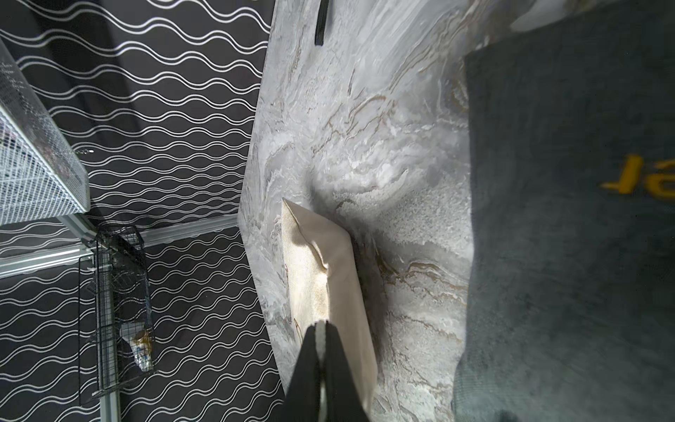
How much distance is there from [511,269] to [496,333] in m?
0.03

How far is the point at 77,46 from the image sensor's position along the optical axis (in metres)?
0.34

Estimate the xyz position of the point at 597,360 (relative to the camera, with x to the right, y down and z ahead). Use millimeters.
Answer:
(80, 42, 70)

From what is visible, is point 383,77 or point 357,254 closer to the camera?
point 383,77

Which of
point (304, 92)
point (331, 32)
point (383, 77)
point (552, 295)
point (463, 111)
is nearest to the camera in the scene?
point (552, 295)

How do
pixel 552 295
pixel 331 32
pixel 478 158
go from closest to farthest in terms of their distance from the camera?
pixel 552 295 < pixel 478 158 < pixel 331 32

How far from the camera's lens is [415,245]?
0.20m

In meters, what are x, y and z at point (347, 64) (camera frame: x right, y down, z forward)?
(0.021, -0.133, 0.236)

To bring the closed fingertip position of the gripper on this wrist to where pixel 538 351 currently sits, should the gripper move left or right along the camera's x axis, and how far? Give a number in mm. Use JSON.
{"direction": "right", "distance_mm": 75}

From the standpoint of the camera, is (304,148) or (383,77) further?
(304,148)

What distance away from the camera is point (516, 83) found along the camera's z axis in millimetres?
97

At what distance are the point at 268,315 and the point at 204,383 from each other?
0.836 ft

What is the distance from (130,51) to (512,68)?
1.656 feet

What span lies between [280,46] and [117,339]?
79.6cm

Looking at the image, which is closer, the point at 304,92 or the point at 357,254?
the point at 357,254

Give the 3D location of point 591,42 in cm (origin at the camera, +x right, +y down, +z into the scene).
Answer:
(8.7, -5.0, 7.7)

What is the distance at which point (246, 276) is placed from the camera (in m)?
0.84

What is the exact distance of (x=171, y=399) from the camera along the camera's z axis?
631mm

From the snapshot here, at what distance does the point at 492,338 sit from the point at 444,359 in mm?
117

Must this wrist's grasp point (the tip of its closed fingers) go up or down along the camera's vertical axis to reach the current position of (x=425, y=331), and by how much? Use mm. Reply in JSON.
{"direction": "down", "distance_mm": 52}

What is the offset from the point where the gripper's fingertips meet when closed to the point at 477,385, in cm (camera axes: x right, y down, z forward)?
(6.9, 2.7, 1.4)

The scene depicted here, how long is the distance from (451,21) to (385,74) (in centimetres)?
5.8

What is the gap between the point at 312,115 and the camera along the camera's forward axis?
1.011 ft

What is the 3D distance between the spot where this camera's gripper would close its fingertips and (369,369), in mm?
166

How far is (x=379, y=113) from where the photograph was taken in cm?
21.1

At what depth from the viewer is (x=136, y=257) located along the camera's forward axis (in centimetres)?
67.7

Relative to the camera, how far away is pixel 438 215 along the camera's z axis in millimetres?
178
